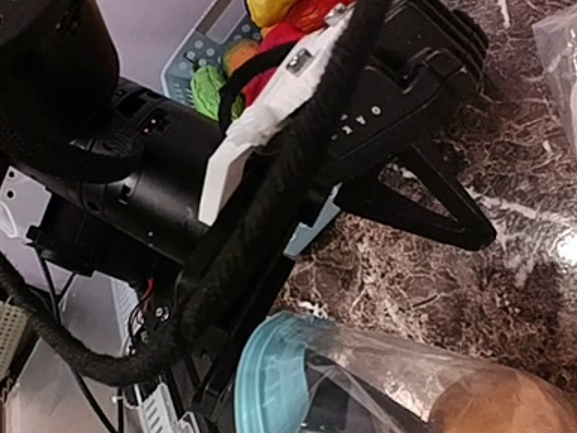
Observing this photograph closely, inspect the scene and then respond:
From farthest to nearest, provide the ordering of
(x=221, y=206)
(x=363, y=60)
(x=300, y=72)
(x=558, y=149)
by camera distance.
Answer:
(x=558, y=149), (x=221, y=206), (x=300, y=72), (x=363, y=60)

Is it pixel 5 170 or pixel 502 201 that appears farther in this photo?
pixel 502 201

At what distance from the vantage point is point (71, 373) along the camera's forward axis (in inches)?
23.91

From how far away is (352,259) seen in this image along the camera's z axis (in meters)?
0.340

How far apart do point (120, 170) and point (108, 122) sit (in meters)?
0.020

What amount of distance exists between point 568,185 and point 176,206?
0.660 ft

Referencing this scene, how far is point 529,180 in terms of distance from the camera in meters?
0.265

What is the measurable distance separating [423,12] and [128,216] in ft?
0.397

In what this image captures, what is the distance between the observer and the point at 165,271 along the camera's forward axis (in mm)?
502

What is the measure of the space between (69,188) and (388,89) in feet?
0.424

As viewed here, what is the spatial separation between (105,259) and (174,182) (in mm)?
350

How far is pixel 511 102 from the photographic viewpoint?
0.292 m

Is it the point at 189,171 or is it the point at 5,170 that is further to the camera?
the point at 5,170

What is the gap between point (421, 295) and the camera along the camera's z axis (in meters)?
0.289

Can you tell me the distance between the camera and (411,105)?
10.6 cm

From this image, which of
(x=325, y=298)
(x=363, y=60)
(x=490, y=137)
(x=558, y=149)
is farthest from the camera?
(x=325, y=298)

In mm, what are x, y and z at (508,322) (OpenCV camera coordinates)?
(113, 53, 242)

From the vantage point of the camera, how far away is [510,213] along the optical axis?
26.6 centimetres

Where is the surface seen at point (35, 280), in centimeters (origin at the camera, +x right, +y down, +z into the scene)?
(-39.5, 10.1, 73.2)

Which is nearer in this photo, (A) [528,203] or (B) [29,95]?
(B) [29,95]

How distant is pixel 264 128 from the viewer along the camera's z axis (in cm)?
13.0

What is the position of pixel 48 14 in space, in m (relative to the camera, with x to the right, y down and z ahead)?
(-0.059, -0.051, 0.112)

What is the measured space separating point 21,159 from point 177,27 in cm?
52.4
